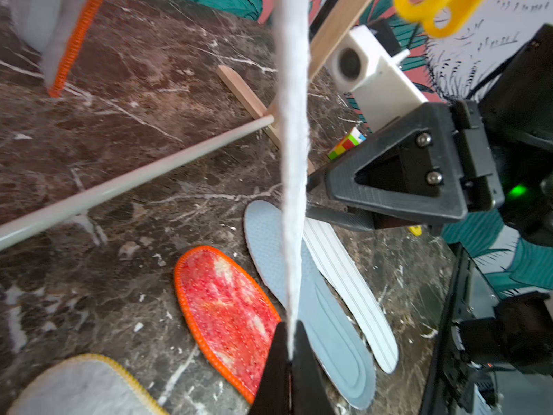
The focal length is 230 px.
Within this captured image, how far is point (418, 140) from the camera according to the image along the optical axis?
4.90 inches

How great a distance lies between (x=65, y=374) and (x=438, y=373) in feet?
1.442

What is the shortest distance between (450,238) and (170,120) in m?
0.758

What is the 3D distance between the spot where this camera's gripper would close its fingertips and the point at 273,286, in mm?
162

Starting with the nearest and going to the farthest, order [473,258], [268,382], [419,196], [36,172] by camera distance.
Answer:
1. [268,382]
2. [419,196]
3. [36,172]
4. [473,258]

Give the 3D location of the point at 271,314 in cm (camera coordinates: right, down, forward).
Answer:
(-0.4, 10.2, 24.1)

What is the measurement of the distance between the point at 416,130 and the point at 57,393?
255 mm

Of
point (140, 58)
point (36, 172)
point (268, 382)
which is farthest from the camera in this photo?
point (140, 58)

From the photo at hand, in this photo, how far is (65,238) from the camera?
19.0cm

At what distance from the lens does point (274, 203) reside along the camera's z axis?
1.053ft

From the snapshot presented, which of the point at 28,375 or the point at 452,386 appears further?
the point at 452,386

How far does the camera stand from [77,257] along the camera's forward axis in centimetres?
18.9

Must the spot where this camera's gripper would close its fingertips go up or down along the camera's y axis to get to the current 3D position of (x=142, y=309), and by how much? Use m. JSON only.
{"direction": "down", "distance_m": 0.029}

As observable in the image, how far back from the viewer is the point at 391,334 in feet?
1.072

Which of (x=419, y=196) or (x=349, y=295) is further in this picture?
(x=349, y=295)

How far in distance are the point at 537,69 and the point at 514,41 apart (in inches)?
21.02

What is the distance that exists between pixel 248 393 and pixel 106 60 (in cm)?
36.2

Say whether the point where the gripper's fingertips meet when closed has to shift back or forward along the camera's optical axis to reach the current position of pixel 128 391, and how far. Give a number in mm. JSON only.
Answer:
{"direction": "forward", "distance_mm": 68}

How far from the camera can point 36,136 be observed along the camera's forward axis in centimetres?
21.0

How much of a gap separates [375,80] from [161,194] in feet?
0.712

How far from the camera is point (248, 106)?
0.372 metres

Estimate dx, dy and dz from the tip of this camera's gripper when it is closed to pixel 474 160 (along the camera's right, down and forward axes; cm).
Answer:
(10.1, -7.1, 2.2)

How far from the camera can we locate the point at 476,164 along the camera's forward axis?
0.388ft

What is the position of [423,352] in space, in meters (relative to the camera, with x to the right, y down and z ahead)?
(0.226, 0.208, 0.350)

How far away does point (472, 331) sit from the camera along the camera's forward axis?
0.365 meters

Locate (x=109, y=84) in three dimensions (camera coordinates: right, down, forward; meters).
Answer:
(-0.186, -0.128, 0.267)

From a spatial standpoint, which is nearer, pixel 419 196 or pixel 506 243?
pixel 419 196
